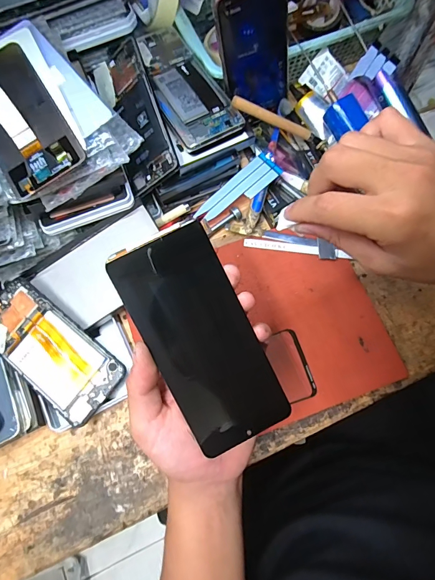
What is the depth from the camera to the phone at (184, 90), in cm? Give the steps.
Edge pixels: (150, 34), (220, 141)
Real size across the line of sight ≈ 14.6 cm
Size in pixels = √((220 - 150)² + (141 - 34)²) = 128 px
Focal length ≈ 360 px
Distance from the camera = focal length × real size / size in pixels = 360 × 14.6 / 128 = 41.1 cm
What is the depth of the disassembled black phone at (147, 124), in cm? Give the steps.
Edge pixels: (115, 51), (159, 183)
Real size across the line of sight ≈ 15.4 cm
Size in pixels = √((159 - 115)² + (183 - 51)²) = 139 px
Distance from the camera = focal length × real size / size in pixels = 360 × 15.4 / 139 = 39.9 cm
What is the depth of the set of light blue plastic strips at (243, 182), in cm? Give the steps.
Edge pixels: (205, 220), (273, 161)
Real size across the line of sight ≈ 10.6 cm
Size in pixels = √((273 - 205)² + (220 - 161)²) = 90 px
Distance from the camera = focal length × real size / size in pixels = 360 × 10.6 / 90 = 42.4 cm
